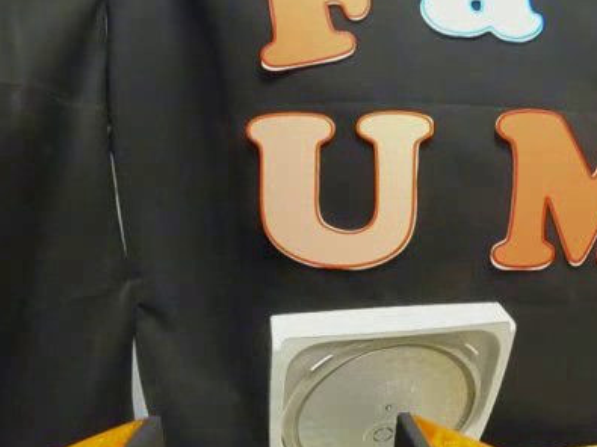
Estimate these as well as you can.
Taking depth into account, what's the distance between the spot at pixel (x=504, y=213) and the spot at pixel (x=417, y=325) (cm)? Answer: 49.7
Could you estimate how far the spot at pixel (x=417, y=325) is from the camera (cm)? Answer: 42.3
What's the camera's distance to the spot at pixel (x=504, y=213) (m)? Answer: 0.824
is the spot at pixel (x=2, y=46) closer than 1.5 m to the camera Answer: yes
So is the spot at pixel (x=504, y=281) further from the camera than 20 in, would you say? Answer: yes
